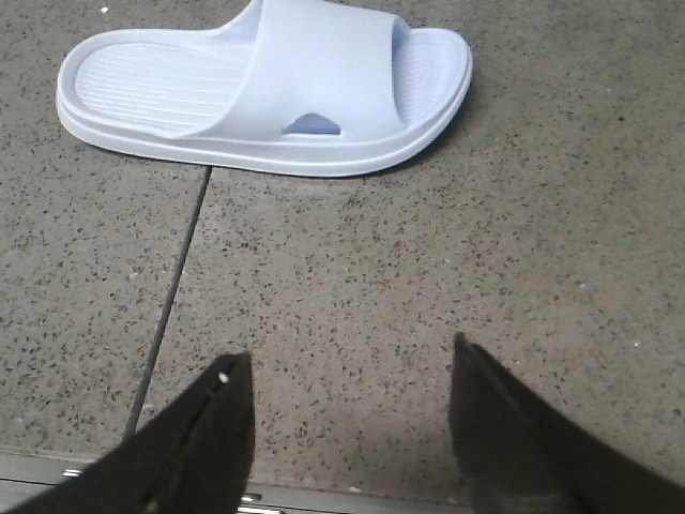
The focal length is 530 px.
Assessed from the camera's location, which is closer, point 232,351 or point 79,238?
point 232,351

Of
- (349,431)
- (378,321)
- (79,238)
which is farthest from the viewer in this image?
(79,238)

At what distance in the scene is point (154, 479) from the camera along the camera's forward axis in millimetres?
69

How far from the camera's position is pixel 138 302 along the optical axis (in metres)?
0.261

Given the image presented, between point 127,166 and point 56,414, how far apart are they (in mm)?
141

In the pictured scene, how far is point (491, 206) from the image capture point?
28.6cm

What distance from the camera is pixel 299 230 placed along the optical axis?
28.1cm

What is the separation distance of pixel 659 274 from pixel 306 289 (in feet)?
0.570

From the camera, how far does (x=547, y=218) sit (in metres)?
0.280

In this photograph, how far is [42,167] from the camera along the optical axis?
0.308m

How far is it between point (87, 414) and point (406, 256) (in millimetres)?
165

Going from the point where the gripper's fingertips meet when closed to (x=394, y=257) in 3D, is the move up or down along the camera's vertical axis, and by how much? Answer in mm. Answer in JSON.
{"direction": "up", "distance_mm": 25}

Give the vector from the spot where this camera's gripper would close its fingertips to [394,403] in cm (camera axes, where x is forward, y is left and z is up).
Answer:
(11.6, -2.1, -3.8)

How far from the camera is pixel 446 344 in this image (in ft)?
0.806

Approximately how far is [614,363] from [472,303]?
0.066m

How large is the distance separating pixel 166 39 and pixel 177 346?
19.1 centimetres

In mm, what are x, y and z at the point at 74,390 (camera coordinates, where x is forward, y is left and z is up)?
(239, 119, -66)

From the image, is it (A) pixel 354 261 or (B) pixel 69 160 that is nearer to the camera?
(A) pixel 354 261

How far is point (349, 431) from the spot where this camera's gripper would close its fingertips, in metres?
0.121

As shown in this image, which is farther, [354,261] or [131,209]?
[131,209]

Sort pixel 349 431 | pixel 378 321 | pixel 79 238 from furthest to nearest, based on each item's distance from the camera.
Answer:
1. pixel 79 238
2. pixel 378 321
3. pixel 349 431

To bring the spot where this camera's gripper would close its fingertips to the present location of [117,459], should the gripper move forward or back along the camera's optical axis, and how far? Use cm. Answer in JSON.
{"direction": "back", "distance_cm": 4.2}

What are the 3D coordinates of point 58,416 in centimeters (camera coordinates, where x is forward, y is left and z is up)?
(23.4, 12.4, -7.5)

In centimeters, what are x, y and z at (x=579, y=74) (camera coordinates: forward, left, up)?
(33.6, -15.2, 10.7)

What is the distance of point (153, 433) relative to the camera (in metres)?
0.081

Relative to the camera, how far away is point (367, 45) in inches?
11.36

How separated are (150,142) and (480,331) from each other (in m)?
0.204
